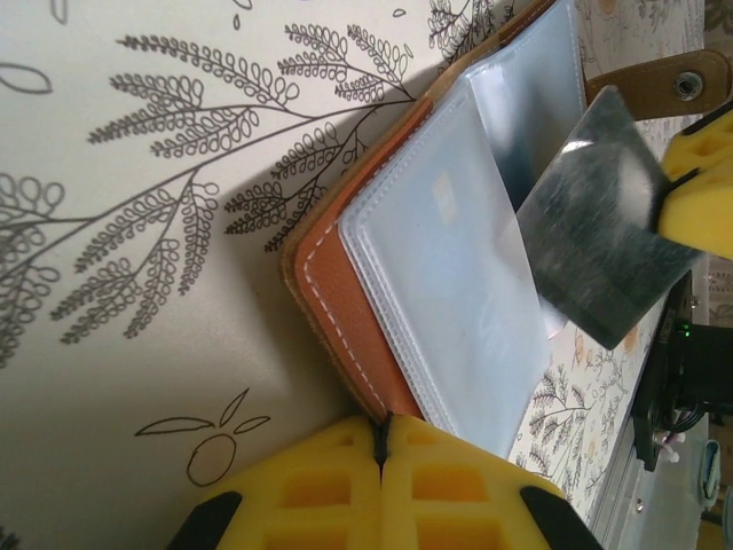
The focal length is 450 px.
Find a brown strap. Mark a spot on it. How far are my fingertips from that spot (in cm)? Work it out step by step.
Where the fingertips would meet: at (379, 439), depth ≈ 9.4 cm
Brown strap: at (647, 85), depth ≈ 16.5 cm
Ahead = object depth − fingertip depth = 16.5 − 9.4 = 7.1 cm
Right of the fingertips ≈ 10.2 cm
Down from the fingertips ≈ -10.5 cm
Distance = √(ahead² + right² + down²) = √(7.1² + 10.2² + (-10.5)²) = 16.3 cm
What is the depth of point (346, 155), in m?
0.090
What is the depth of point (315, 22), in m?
0.082
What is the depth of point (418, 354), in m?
0.092
